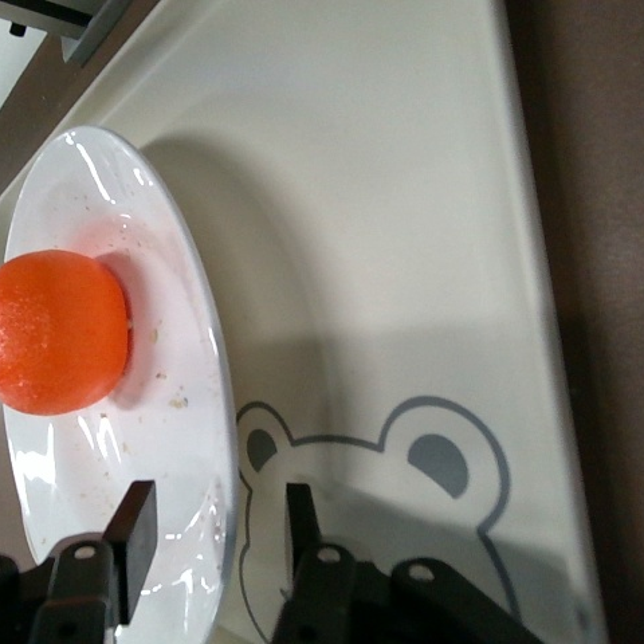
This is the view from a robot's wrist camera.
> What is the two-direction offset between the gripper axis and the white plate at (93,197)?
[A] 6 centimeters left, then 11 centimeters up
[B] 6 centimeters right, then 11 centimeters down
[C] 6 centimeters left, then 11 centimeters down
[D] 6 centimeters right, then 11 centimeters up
[A] 6 centimeters left, then 11 centimeters up
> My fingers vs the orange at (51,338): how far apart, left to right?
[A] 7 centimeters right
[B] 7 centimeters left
[B] 7 centimeters left
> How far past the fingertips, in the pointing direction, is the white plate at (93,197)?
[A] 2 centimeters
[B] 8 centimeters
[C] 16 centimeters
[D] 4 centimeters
[B] 8 centimeters
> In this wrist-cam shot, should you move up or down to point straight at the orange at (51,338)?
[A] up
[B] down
[A] up
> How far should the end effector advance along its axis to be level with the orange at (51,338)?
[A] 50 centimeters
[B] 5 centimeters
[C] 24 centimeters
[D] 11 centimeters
[B] 5 centimeters
